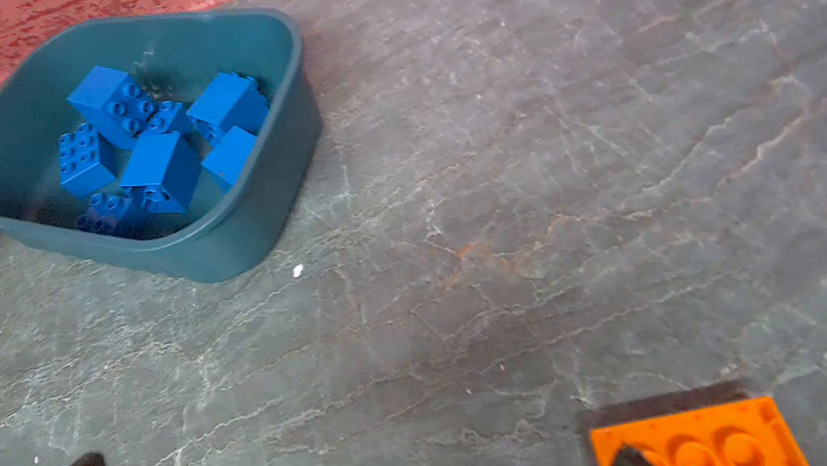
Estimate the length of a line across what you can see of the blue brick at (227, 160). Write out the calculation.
Physical size ≈ 3.2 cm
Edge pixels: (215, 176), (249, 133)
Size in the image = √((249 - 215)² + (176 - 133)²) = 55 px
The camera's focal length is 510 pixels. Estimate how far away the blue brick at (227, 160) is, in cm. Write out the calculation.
Distance = focal length · physical size / size in the image = 510 · 3.2 / 55 = 29.7 cm
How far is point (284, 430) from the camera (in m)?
0.244
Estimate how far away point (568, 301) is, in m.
0.236
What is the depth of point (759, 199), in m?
0.234
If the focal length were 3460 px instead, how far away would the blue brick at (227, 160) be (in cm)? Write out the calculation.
Distance = focal length · physical size / size in the image = 3460 · 3.2 / 55 = 201.3 cm
